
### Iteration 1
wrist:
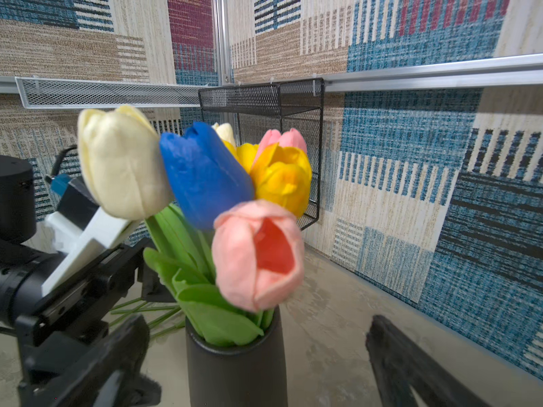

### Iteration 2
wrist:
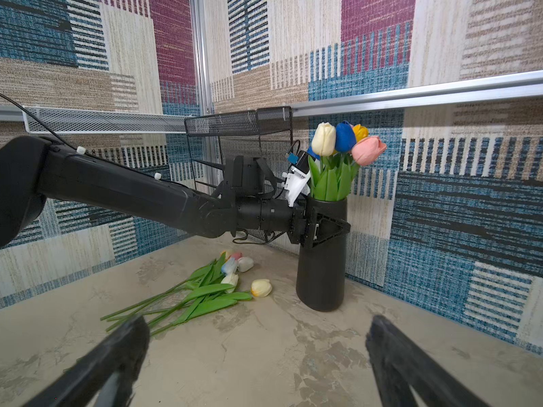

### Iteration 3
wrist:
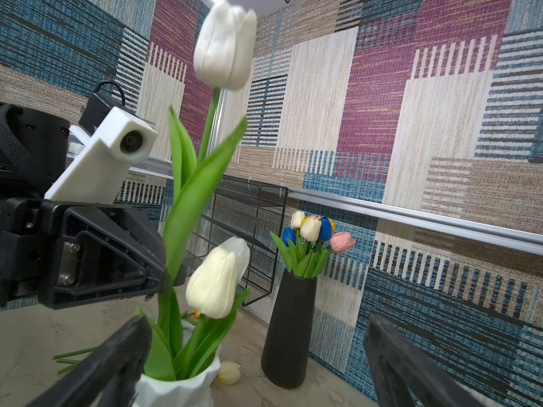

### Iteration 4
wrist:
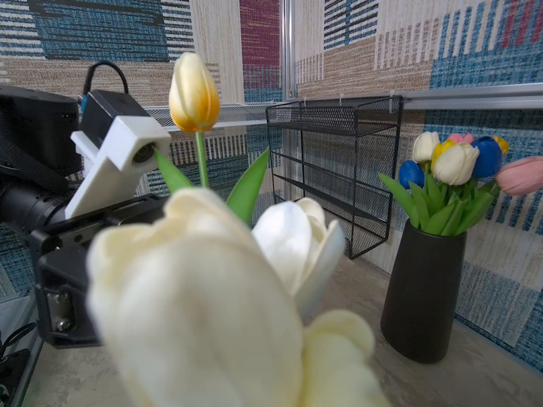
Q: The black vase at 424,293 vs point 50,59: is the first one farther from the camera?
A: no
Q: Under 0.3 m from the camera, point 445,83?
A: no
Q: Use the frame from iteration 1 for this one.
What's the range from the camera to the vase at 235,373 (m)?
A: 0.150 m
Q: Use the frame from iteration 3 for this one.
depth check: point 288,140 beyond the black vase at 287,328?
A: yes
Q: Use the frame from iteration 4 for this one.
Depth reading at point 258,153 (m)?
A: 0.797 m
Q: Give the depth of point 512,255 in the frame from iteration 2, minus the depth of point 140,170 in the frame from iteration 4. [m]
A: 0.256 m
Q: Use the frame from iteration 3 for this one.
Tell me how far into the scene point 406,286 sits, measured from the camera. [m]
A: 0.525 m
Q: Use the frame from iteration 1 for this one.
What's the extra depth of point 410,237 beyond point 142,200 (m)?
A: 0.372 m
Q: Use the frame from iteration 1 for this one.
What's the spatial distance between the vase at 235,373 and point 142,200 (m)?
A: 0.124 m
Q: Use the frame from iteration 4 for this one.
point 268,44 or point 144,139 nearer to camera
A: point 144,139
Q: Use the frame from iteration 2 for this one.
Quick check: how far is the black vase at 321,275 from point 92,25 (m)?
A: 0.808 m
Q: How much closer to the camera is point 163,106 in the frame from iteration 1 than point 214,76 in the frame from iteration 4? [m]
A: 0.087 m
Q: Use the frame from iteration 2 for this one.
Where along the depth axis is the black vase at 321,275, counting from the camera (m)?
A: 0.455 m
